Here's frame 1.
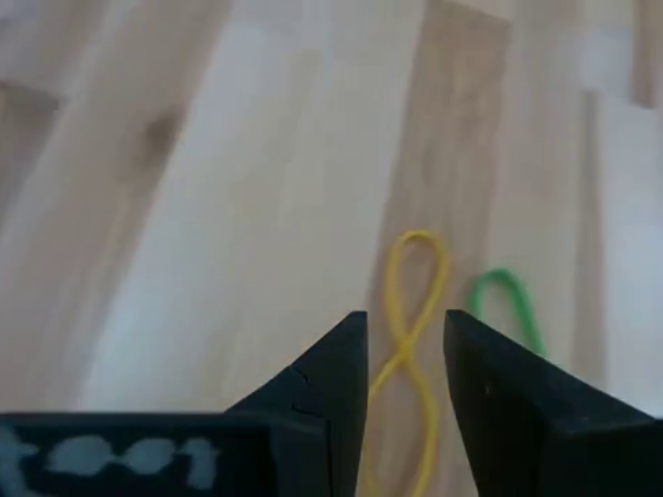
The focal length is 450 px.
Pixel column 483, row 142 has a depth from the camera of 0.21 m.
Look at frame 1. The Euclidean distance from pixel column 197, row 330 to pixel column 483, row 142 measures 0.15 m.
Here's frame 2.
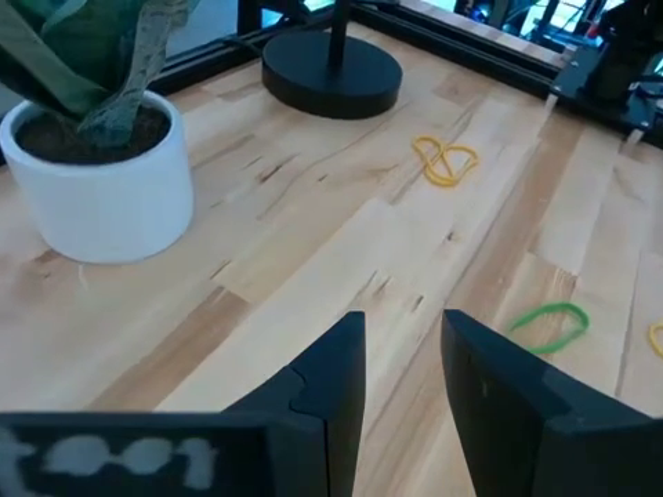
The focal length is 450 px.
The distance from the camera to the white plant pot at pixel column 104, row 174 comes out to 0.25 m.
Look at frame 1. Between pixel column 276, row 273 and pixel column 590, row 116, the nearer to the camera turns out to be pixel column 276, row 273.
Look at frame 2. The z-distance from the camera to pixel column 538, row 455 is 0.06 m.
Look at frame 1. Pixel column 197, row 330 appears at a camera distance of 0.17 m.
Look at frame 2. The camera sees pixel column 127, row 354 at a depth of 0.26 m.
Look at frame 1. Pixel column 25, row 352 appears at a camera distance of 0.16 m.
